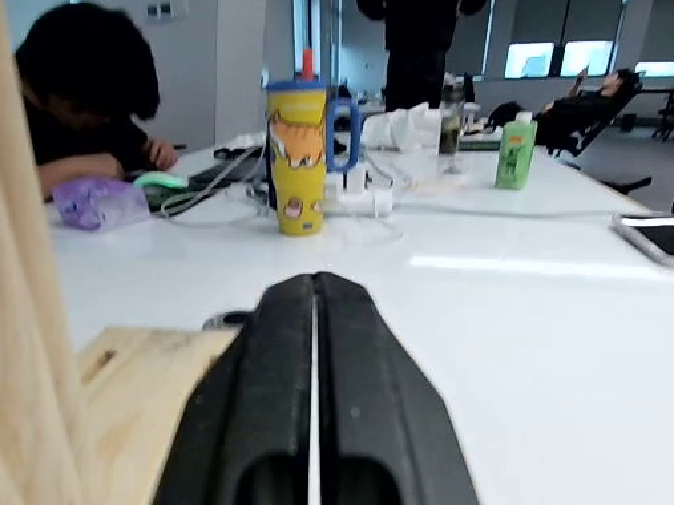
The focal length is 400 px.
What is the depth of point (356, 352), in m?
0.066
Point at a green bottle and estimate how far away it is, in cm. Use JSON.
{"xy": [519, 133], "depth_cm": 76.1}
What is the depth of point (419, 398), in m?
0.062
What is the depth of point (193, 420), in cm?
6.1
